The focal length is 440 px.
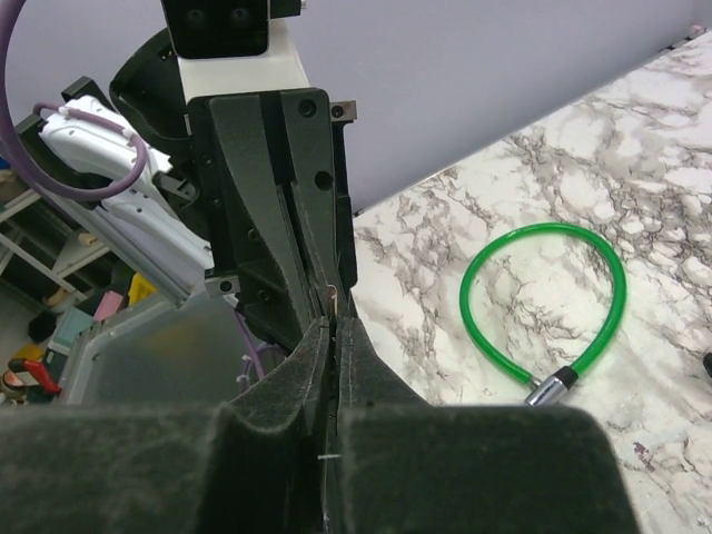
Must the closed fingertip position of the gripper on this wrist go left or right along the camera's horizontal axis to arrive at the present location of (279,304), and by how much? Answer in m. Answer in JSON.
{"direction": "left", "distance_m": 0.031}

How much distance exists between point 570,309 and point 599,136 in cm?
31.7

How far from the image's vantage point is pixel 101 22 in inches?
22.46

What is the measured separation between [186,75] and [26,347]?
9.776ft

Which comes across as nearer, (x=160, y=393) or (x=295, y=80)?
(x=295, y=80)

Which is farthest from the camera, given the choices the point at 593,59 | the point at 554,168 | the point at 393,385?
the point at 593,59

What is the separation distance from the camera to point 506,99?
75.7 cm

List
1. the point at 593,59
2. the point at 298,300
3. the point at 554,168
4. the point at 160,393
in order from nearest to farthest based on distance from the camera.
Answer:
1. the point at 298,300
2. the point at 554,168
3. the point at 160,393
4. the point at 593,59

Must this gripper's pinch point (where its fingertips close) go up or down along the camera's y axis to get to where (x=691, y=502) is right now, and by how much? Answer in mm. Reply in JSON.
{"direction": "down", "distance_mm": 161}

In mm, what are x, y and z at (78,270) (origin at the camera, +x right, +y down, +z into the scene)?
(-1624, 4, 2495)

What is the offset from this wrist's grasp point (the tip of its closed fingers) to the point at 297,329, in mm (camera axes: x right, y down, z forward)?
(-18, 4, 20)

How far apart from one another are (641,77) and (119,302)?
8.161ft

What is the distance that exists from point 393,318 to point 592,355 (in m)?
0.246

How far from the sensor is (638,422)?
38.6 centimetres

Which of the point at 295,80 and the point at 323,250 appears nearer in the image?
the point at 323,250

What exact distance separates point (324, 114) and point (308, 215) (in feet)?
0.156

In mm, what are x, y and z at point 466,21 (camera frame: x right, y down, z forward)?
(165, -383, 666)

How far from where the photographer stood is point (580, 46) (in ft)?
2.379

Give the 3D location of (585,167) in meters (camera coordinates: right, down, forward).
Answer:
(0.322, -0.146, 0.616)

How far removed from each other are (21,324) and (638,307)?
10.161ft

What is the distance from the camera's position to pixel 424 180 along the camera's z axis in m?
0.764

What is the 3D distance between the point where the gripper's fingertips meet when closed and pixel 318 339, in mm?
31

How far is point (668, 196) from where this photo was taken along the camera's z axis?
1.722 ft

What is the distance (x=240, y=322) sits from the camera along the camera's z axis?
71.9 cm

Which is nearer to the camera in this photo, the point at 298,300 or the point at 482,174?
the point at 298,300

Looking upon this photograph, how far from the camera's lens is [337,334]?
12.5 centimetres

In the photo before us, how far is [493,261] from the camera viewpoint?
578 mm
